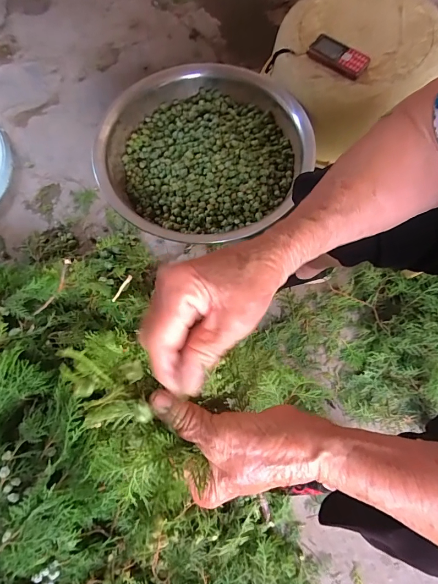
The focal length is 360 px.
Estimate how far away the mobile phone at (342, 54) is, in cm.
74.1
